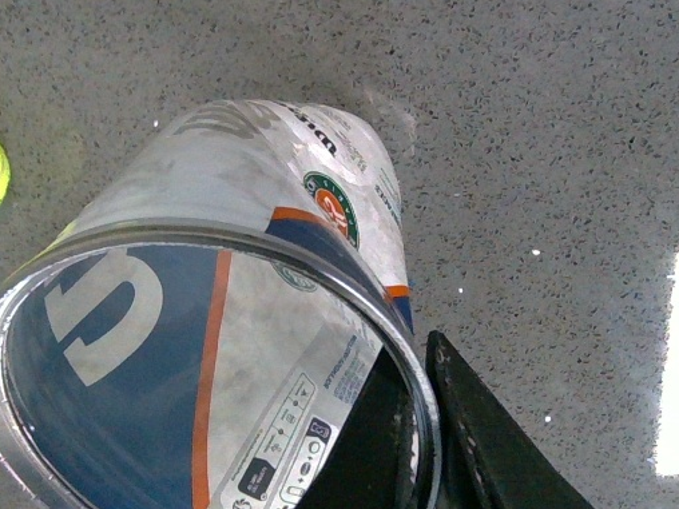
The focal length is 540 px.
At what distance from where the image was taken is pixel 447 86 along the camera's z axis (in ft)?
0.85

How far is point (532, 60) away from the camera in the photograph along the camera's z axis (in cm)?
25.2

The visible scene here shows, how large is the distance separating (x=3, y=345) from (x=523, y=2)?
25.0cm

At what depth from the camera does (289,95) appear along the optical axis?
27.2 cm

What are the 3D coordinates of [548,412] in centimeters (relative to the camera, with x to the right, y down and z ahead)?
(12.3, 9.2, 30.9)

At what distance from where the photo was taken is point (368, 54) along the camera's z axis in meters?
0.26

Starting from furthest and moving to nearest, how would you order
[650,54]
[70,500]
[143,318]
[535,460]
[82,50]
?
[82,50], [650,54], [143,318], [70,500], [535,460]

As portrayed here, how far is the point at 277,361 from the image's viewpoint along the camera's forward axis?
0.14 meters

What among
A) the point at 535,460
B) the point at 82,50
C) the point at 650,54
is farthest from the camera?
the point at 82,50

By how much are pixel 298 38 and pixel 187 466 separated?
0.21 m

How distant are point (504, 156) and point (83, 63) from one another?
22.4 centimetres

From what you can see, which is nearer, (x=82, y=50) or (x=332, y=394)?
(x=332, y=394)

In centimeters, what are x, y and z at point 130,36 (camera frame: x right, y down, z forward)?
(-10.7, -11.2, 27.4)

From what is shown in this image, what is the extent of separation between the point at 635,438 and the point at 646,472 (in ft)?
0.08

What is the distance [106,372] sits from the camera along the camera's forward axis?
4.68 inches

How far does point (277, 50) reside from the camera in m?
0.27

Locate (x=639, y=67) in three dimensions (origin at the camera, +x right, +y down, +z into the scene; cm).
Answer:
(14.4, -9.0, 24.6)

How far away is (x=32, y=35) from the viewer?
27.9cm

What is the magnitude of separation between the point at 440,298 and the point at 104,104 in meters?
0.21

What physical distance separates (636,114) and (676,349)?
0.13 metres

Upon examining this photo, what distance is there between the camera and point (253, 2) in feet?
0.85

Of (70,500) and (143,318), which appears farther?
(143,318)

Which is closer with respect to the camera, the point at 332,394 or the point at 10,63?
the point at 332,394
